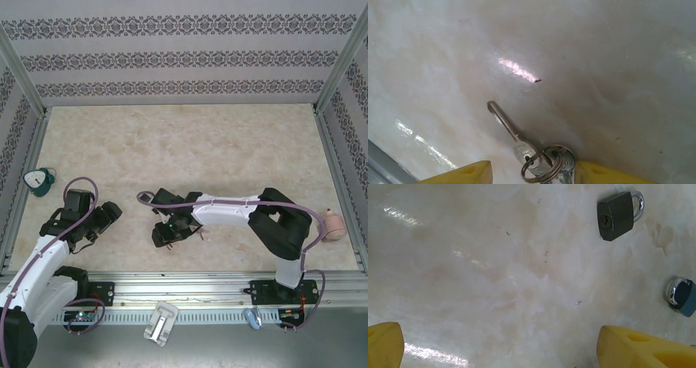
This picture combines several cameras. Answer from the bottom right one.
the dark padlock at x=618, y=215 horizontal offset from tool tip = right by 8.9 centimeters
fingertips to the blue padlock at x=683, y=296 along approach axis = 15.9 centimeters
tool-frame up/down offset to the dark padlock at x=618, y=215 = up by 0.8 centimeters
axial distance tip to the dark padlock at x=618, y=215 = 11.2 centimeters
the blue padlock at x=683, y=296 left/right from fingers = right by 20.5 centimeters
